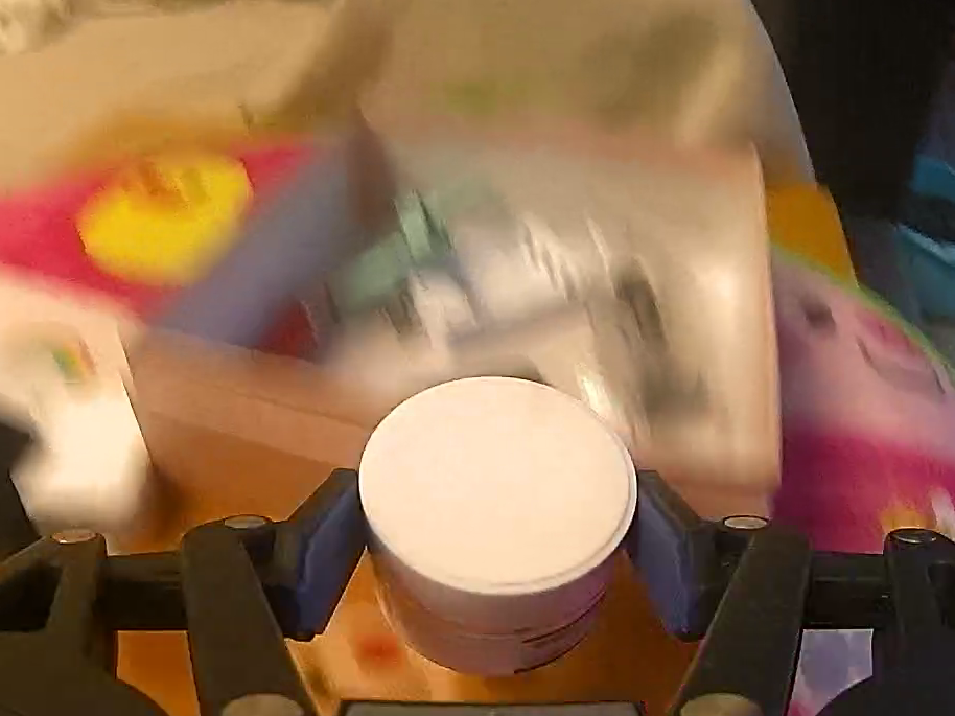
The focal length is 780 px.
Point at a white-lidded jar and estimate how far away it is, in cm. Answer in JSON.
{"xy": [496, 486], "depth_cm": 11.8}
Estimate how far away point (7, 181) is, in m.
0.636
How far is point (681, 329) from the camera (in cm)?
31.9
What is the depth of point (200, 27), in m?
0.932
